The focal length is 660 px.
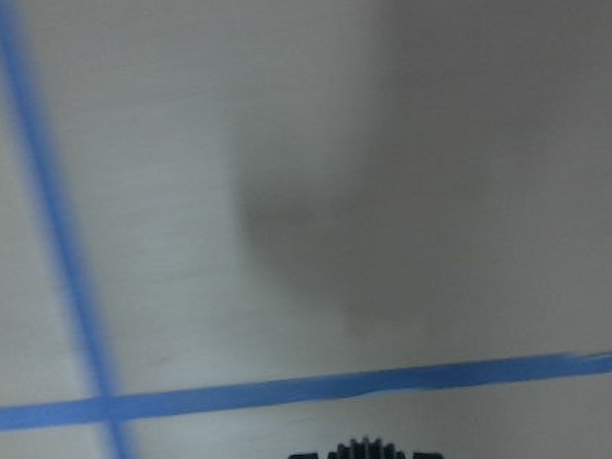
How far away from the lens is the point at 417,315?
24.1 cm

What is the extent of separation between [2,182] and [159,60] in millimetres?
69

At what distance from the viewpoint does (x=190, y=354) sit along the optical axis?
9.51 inches

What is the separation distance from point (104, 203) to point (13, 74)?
50mm

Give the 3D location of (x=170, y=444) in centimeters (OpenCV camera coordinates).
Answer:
(-5.2, 8.2, 24.9)

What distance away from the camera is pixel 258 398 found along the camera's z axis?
0.25 metres

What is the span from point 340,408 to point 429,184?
0.09 m

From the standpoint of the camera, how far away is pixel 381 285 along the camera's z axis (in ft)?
0.78

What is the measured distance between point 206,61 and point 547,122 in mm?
118

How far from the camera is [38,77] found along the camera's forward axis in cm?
22.0

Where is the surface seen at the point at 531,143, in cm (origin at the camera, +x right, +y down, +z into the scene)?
(7.8, -3.0, 22.9)

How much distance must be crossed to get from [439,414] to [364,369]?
35 millimetres

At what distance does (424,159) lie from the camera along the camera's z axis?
0.23m

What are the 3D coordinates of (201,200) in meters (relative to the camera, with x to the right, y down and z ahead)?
(-0.036, -0.010, 0.230)

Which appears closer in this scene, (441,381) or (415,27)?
(415,27)

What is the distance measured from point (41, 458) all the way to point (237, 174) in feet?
0.44

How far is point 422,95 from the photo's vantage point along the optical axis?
224mm

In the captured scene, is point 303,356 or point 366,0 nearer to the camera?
point 366,0

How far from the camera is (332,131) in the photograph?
226 mm

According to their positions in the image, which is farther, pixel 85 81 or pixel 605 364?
pixel 605 364

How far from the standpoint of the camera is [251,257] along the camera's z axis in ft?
0.77
